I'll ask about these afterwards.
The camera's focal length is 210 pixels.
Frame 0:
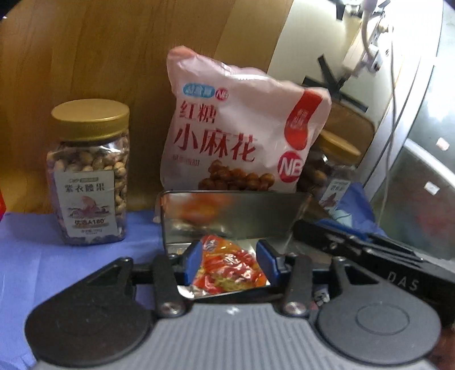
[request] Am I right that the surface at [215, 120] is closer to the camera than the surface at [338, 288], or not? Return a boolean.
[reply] false
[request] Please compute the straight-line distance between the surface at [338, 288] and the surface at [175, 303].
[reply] 62 mm
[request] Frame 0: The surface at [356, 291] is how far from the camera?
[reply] 62 mm
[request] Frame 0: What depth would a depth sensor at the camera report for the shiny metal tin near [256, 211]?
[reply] 263 mm
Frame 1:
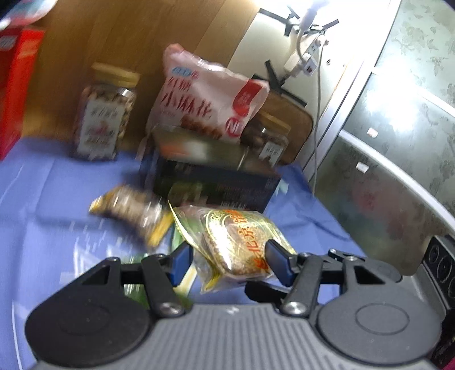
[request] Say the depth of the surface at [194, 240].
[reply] 152 mm
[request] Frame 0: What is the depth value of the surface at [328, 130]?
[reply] 365 mm
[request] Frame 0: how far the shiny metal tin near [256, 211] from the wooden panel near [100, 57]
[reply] 274 mm
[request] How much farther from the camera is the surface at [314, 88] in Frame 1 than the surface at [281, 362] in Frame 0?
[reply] 532 mm
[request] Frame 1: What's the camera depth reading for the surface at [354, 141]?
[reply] 586 mm
